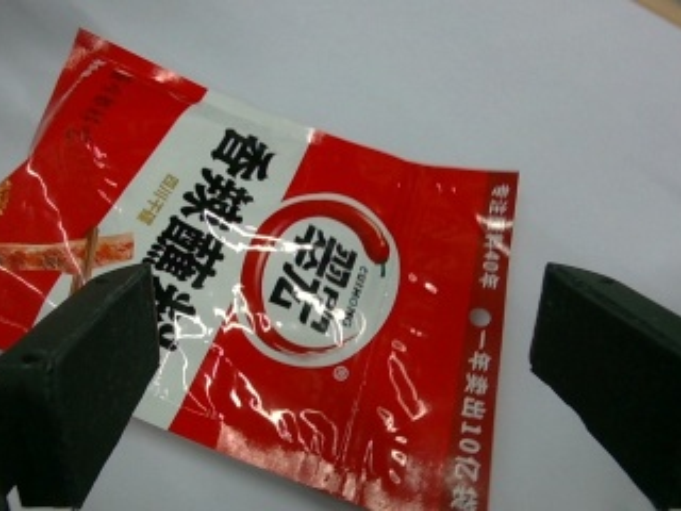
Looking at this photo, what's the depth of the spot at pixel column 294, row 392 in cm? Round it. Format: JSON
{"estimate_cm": 16}

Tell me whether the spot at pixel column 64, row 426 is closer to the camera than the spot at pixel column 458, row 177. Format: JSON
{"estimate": true}

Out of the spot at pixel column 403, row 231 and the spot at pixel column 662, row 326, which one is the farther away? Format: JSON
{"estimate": "spot at pixel column 403, row 231"}

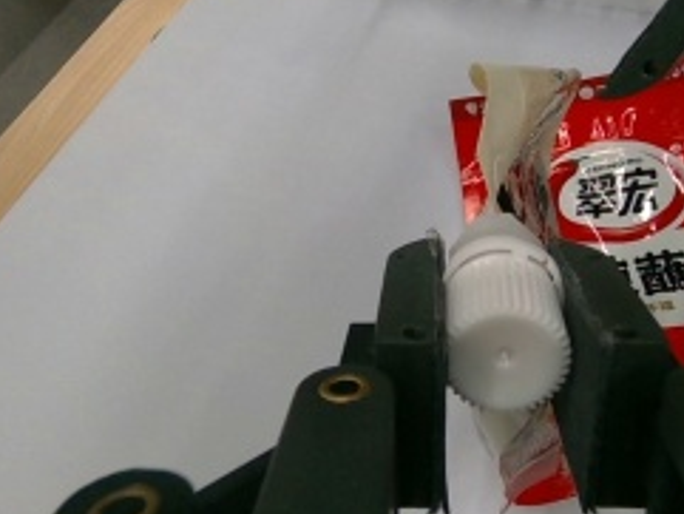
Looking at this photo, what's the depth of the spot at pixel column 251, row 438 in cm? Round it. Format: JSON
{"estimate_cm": 30}

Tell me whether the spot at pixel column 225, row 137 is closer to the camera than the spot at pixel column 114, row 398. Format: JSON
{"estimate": false}

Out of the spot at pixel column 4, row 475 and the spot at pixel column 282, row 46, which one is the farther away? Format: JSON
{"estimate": "spot at pixel column 282, row 46"}

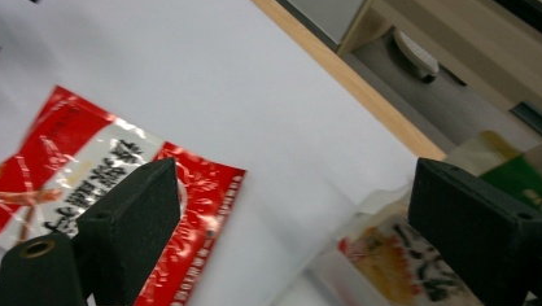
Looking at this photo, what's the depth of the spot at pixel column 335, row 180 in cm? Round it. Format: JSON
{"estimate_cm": 36}

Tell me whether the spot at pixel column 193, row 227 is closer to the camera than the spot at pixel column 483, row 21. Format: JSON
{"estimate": true}

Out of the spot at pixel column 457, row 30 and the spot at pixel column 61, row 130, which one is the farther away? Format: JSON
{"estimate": "spot at pixel column 457, row 30"}

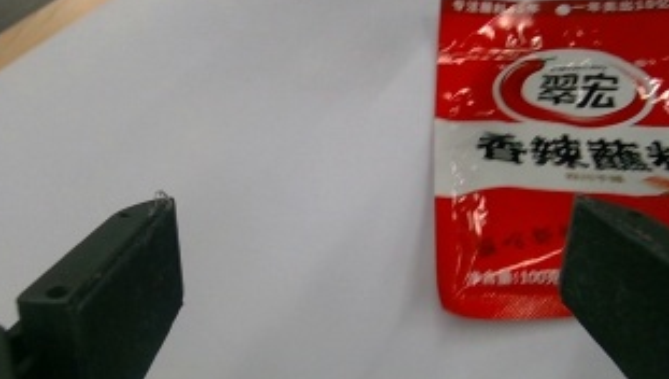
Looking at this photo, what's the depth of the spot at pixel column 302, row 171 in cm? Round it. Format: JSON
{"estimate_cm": 26}

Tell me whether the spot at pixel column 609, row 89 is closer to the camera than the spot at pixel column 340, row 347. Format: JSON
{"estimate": false}

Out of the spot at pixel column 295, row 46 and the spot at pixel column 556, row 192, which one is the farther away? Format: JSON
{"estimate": "spot at pixel column 295, row 46"}

